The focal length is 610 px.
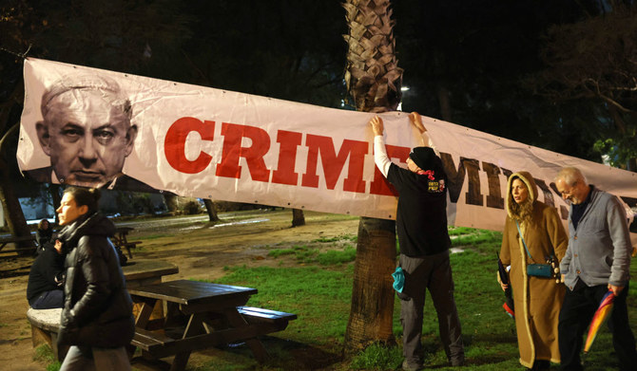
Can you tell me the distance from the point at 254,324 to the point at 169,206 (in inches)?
1453

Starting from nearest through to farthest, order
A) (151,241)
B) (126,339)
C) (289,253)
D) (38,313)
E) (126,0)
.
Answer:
(126,339), (38,313), (289,253), (126,0), (151,241)

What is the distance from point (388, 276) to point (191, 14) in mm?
16884

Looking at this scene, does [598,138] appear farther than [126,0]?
Yes

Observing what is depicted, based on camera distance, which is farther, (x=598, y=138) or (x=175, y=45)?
(x=598, y=138)

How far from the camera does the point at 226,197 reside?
5.23 m

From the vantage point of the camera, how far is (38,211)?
5809 centimetres

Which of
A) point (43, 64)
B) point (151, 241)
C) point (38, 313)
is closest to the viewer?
point (43, 64)

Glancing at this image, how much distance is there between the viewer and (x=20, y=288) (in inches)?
464

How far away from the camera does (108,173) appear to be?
16.5ft

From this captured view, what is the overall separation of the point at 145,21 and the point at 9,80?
668 cm

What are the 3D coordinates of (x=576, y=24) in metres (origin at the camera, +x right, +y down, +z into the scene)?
(8.13, -5.09, 19.14)

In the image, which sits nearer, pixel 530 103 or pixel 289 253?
pixel 289 253

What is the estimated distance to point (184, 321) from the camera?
709 cm

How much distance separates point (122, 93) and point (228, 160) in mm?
1045

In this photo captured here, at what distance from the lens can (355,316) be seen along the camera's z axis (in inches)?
235

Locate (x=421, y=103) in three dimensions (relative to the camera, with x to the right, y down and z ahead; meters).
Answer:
(5.04, -3.99, 29.67)

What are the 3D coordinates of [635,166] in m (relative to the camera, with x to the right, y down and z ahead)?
(12.48, -0.75, 23.92)

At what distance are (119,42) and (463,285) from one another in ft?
42.3

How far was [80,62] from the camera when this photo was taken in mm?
17109

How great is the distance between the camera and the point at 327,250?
560 inches

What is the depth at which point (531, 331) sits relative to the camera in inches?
196

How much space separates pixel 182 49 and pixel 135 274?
51.8 feet
